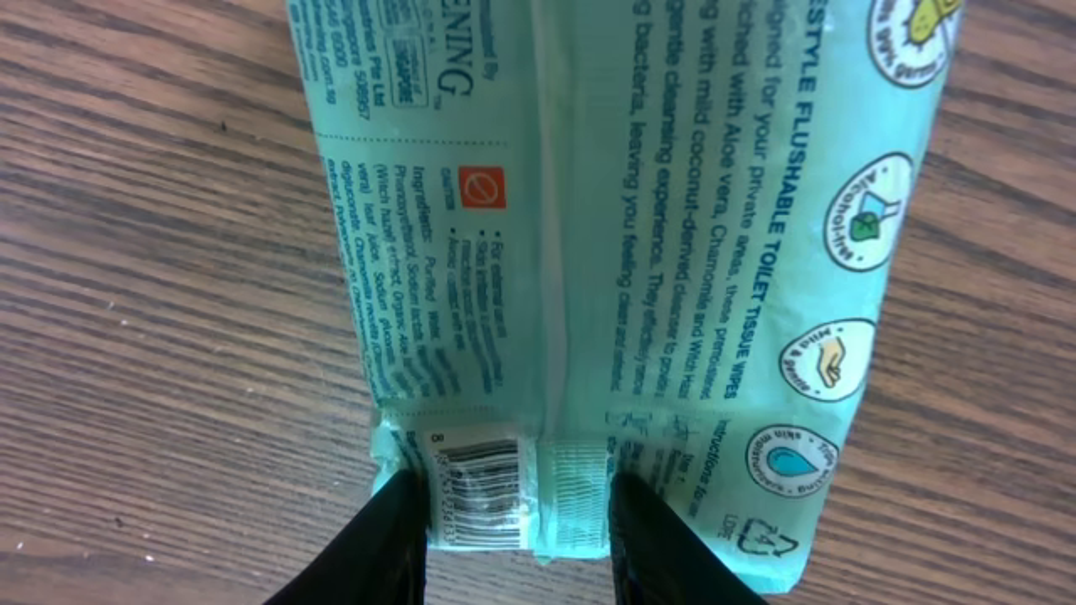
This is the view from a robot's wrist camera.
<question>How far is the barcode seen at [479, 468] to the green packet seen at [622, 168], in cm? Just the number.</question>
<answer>5.3</answer>
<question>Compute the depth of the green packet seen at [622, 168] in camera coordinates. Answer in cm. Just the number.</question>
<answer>6.6</answer>
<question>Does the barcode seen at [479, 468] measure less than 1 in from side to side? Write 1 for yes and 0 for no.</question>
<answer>1</answer>
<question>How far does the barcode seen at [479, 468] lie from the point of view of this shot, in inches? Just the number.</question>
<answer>3.5</answer>
